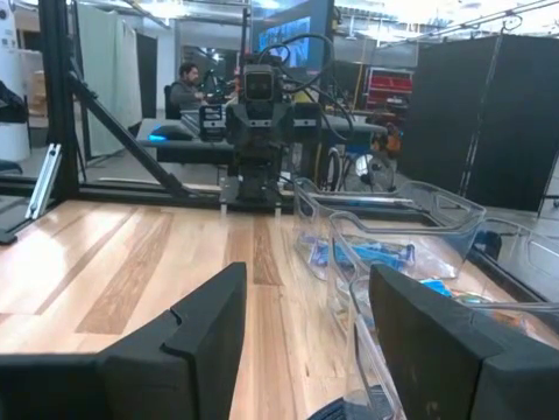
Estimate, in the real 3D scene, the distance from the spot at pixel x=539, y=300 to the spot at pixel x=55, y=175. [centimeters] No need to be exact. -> About 81 centimeters, straight-line.
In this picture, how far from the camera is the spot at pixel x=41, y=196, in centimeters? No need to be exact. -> Looks like 65 centimeters.
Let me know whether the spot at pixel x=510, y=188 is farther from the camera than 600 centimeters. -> No.
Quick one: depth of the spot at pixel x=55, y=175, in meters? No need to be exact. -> Somewhere near 0.69 meters.
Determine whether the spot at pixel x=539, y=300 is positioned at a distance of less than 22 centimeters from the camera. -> No.
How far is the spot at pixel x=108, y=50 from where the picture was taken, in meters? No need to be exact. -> Estimated at 3.98 meters.
